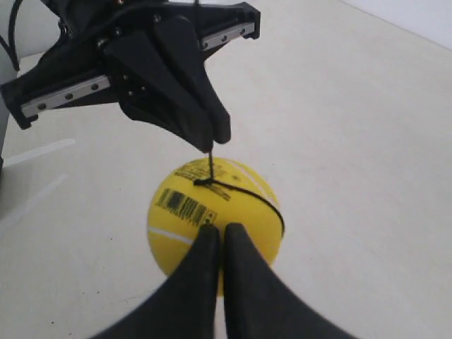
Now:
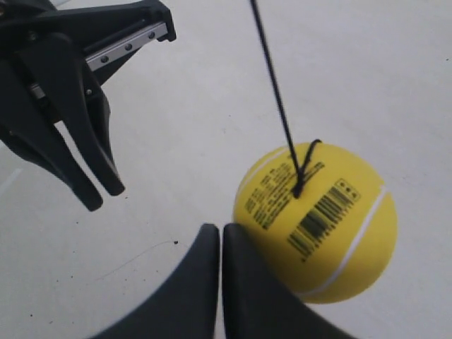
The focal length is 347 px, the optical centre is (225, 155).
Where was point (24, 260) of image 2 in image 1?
[54, 265]
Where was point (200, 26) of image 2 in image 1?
[256, 73]
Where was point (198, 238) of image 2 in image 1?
on the gripper
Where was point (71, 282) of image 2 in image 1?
[96, 298]
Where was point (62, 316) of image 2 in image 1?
[82, 330]
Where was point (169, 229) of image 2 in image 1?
hidden
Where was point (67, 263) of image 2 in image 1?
[95, 277]
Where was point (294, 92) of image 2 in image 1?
[339, 154]
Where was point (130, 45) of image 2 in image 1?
moved
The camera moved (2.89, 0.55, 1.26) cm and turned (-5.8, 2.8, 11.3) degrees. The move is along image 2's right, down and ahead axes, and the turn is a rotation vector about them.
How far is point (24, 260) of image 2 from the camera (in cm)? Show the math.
Match in image 1: (54, 265)
Lens distortion: small
Without the rotation = (54, 265) rotated by (5.8, -2.8, -11.3) degrees = (60, 262)
Parallax in x = 60 - 24 = 36 px
Pixels from centre = 60 - 225 = -165 px
Depth = (focal length * move right - pixels from centre * move ahead) / parallax = (347 * 2.89 - (-165) * 1.26) / 36 = (1002.83 - (-207.9)) / 36 = 1210.73 / 36 = 33.6 cm
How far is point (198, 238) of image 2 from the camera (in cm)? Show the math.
Match in image 1: it moves with the camera, so can't triangulate
Depth: about 10.3 cm
